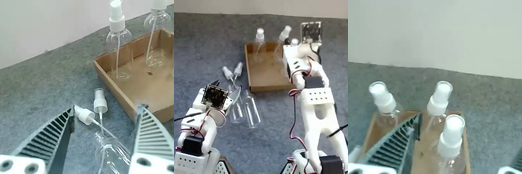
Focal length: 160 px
From where the picture was taken, the spray tops at <85, 115> is about twenty-six centimetres away.
The nearer to the camera, of point <127, 157> and point <87, 122>, is point <127, 157>.
Along the camera's viewing axis, point <98, 163> is twenty-two centimetres out.
Of point <95, 79> and point <68, 36>, the camera is farther from point <68, 36>.
Looking through the camera, point <91, 146> is about twenty-four centimetres away.
The segment joining the spray tops at <85, 115> and point <91, 146> has a length of five centimetres.
Along the camera's viewing axis, point <36, 80> is thirty-nine centimetres out.
The distance of point <87, 122> from point <127, 157> is about eight centimetres.
